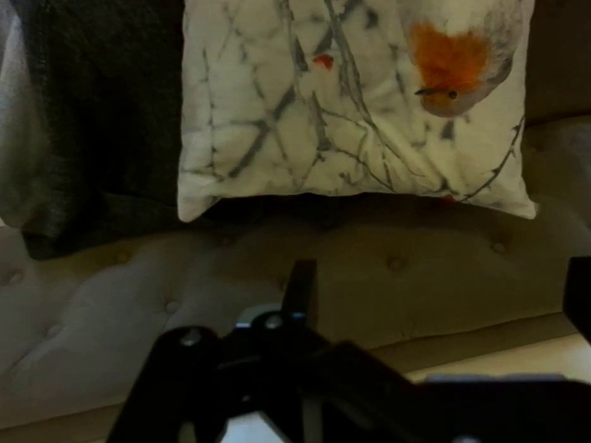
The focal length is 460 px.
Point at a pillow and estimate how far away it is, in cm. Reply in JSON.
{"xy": [355, 83], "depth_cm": 50.9}
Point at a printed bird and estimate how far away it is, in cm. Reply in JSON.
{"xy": [462, 21], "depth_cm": 48.6}
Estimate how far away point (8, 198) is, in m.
0.603
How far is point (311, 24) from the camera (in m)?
0.466
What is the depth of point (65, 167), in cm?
58.5
